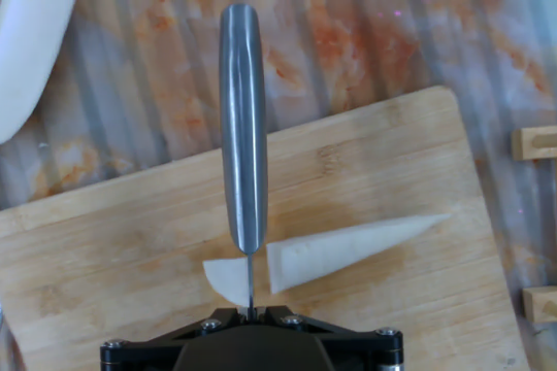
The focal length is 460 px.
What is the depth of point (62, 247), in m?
0.323
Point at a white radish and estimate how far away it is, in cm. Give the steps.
Location: (350, 253)
Endpoints: (270, 269), (420, 215)
Apparent size = sqrt((420 - 270)^2 + (269 - 215)^2) = 159 px
Physical size: about 11.0 cm
Depth = focal length * physical size / apparent size = 460 * 11.0 / 159 = 31.8 cm
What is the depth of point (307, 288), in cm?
32.1
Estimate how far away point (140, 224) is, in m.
0.321
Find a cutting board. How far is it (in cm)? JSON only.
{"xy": [107, 268], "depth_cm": 32.3}
